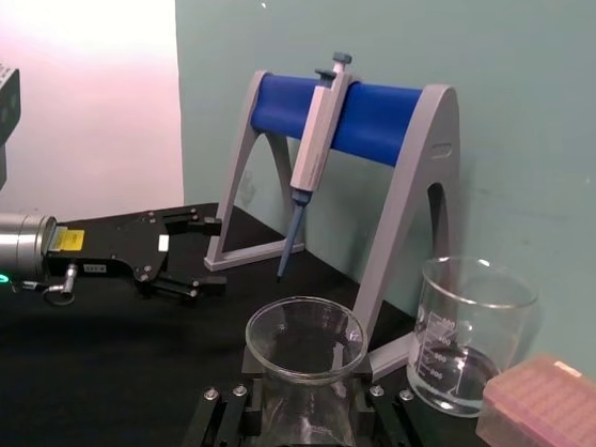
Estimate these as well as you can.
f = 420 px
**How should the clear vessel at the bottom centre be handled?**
Grip gently and keep it upright

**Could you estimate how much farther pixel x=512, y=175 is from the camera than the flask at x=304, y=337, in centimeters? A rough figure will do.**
22 centimeters

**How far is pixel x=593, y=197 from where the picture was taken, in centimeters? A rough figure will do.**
34 centimeters

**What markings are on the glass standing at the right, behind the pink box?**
White measuring lines and numbers

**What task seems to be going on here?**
Robots handling lab equipment

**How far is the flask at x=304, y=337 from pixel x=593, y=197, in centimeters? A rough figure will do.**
30 centimeters

